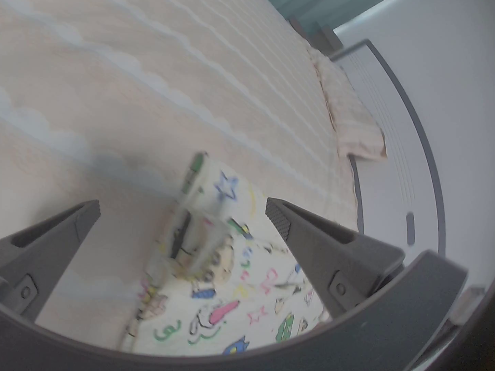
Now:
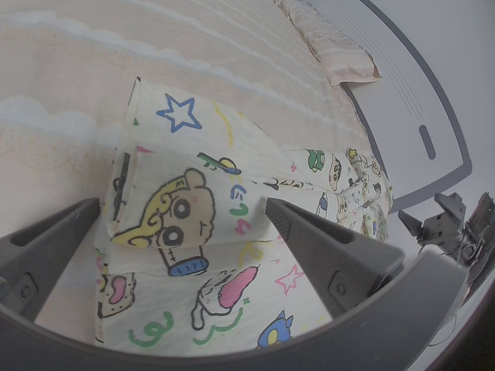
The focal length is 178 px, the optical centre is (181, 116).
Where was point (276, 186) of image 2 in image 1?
[270, 250]
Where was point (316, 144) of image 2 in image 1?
hidden
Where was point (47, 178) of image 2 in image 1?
[126, 218]
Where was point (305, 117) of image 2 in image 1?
[305, 189]
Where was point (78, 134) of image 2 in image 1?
[152, 187]
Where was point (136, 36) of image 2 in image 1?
[201, 101]
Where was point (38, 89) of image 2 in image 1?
[126, 142]
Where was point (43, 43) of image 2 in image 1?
[131, 94]
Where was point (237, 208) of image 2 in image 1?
[244, 262]
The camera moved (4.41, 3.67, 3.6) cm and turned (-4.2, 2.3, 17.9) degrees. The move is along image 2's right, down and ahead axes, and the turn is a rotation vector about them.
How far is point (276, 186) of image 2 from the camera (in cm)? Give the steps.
Match in image 1: (270, 250)
Lens distortion: too large to triangulate
Estimated depth ≈ 10.3 cm
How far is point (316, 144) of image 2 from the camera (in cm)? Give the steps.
Match in image 1: hidden, so can't triangulate
Estimated depth ≈ 21.9 cm
